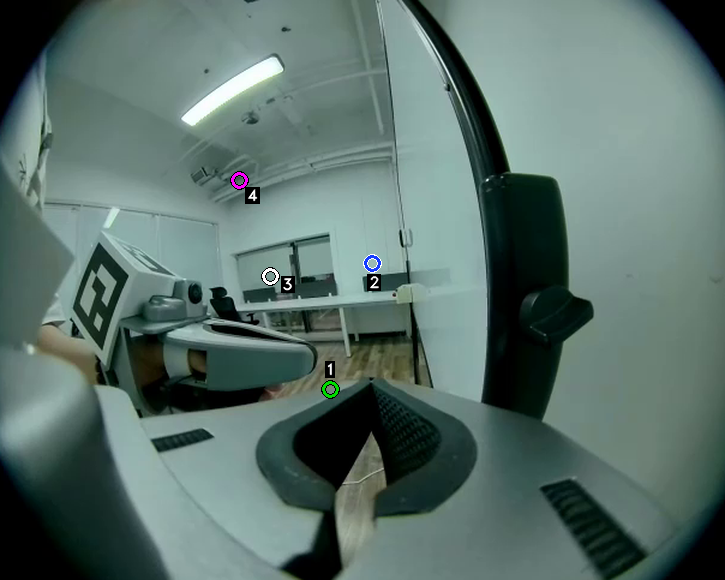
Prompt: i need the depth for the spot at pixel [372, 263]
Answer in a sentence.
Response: It's 279 cm away.

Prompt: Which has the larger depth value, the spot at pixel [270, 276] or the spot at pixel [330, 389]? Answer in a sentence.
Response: It's the spot at pixel [270, 276].

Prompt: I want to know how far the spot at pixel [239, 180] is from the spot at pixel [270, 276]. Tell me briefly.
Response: Roughly 193 cm.

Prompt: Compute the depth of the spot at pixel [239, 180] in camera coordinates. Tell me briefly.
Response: 271 cm or so.

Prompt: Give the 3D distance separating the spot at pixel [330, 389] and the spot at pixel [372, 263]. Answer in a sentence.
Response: I'd say 274 cm.

